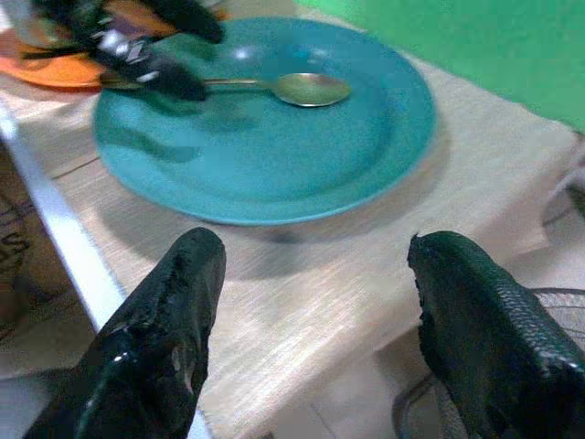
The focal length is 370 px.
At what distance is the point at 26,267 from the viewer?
0.823 metres

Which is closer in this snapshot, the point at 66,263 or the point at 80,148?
the point at 66,263

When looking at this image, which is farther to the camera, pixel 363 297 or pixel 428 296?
pixel 363 297

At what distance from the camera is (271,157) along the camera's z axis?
0.830ft

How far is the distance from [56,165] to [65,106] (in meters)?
0.072

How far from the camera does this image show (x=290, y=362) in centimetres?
17.9

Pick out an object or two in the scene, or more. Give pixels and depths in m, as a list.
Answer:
- plate (320, 155): 0.253 m

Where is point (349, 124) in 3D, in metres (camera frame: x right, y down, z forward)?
(0.042, -0.067, 0.270)

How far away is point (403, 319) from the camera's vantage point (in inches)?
8.22

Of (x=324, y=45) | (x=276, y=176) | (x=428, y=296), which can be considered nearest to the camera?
(x=428, y=296)

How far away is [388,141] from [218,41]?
0.158 m

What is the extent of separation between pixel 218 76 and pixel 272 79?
0.143 ft

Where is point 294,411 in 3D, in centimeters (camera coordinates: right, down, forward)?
(0.1, 9.5, 18.1)

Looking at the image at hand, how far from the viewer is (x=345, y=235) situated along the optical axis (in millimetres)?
222

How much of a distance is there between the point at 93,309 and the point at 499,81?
1.086 feet

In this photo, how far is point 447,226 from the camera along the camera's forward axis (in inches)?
8.90

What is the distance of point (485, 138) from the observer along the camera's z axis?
27.4 centimetres

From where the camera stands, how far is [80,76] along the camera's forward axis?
32.0 centimetres
